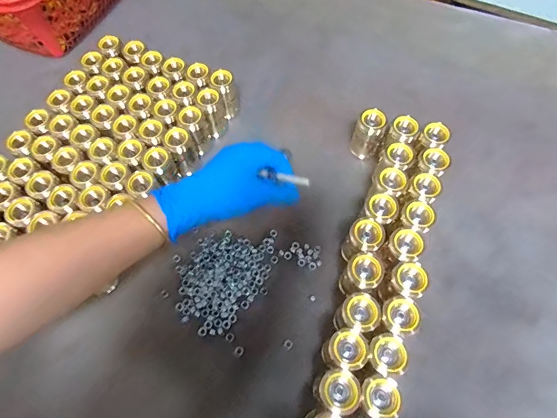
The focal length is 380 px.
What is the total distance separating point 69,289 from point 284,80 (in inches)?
14.40

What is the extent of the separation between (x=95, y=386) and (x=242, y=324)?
0.489ft

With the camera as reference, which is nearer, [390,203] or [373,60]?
[390,203]

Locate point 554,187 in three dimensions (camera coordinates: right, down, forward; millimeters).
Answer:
(302, -25, 433)

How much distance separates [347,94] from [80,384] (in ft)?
1.449

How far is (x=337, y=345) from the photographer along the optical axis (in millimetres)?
327

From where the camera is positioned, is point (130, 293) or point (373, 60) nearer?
point (130, 293)

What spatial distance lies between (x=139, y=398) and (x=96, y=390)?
0.139 feet

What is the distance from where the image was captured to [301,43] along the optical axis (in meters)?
0.532

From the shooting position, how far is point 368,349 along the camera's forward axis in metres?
0.330

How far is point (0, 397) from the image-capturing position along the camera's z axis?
350mm

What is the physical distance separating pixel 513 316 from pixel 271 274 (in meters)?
0.238

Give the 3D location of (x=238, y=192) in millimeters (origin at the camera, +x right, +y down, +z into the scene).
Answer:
(-39, -17, 361)

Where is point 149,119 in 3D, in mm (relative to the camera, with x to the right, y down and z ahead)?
(-148, -103, 414)

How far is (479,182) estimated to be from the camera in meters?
0.442

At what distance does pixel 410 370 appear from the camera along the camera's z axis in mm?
371

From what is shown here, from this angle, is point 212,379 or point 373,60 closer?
point 212,379

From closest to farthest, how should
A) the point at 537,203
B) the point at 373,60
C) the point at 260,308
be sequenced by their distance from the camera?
the point at 260,308 → the point at 537,203 → the point at 373,60

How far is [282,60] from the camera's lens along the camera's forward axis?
521 mm

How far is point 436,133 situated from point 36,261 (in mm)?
389

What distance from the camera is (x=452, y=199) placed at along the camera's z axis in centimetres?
43.8

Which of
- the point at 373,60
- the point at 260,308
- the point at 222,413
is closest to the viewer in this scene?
the point at 222,413

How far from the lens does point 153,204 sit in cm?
31.3
